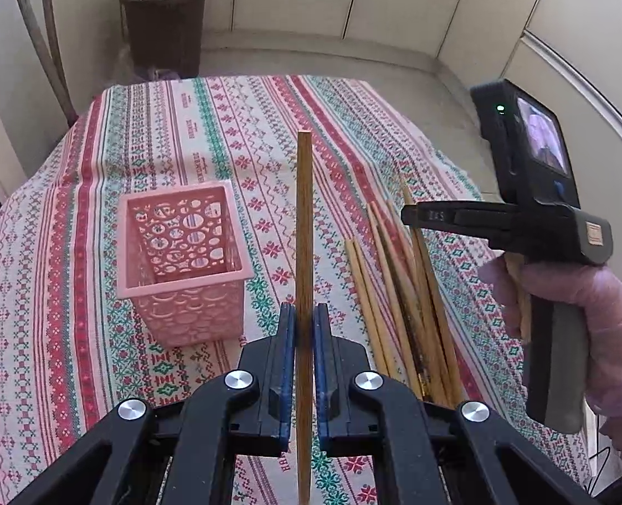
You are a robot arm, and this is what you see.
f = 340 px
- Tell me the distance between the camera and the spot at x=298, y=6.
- I'd say 92.7 centimetres.
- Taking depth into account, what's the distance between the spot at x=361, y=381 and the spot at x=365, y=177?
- About 33.1 centimetres.
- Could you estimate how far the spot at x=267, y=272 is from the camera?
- 30.3 centimetres.
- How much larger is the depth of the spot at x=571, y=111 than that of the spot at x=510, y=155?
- About 44.4 centimetres further away.
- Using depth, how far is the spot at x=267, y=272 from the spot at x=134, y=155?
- approx 21.1 centimetres
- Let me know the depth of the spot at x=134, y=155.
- Somewhere near 34.3 centimetres.
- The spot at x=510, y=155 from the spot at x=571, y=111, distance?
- Somewhere around 75.1 centimetres.
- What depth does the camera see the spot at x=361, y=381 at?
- Depth: 7.8 centimetres.
